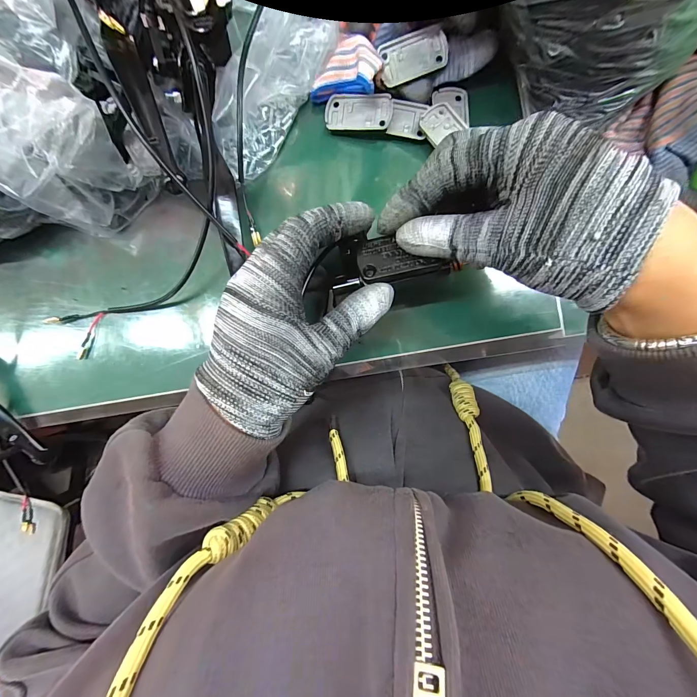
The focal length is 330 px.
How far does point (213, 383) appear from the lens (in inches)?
7.09

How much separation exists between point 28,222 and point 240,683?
311mm

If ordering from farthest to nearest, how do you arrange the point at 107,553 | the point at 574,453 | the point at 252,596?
the point at 574,453 > the point at 107,553 > the point at 252,596

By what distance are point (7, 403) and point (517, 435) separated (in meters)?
0.437

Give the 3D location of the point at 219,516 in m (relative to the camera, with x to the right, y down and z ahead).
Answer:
(-0.074, 0.097, 0.188)

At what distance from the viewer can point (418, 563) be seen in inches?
5.33

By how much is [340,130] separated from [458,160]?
0.139m

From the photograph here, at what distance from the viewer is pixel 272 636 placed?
0.129 meters

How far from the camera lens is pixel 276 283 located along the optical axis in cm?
16.8

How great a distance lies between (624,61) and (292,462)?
0.361 metres

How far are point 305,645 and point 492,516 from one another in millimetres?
99

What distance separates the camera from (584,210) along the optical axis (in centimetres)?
13.3

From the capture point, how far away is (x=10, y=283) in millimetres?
257

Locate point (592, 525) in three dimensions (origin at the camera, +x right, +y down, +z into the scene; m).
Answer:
(0.117, 0.085, 0.157)

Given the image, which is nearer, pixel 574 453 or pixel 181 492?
pixel 181 492

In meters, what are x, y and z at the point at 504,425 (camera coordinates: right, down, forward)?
(0.155, 0.076, 0.322)

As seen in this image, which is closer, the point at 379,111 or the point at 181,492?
the point at 181,492

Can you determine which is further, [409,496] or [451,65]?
[451,65]

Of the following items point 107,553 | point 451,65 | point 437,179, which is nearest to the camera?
point 437,179

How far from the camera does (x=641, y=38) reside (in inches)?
7.57

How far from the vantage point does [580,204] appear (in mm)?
133

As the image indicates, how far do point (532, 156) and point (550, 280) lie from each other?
0.054 meters

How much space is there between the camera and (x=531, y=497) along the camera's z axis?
194 mm
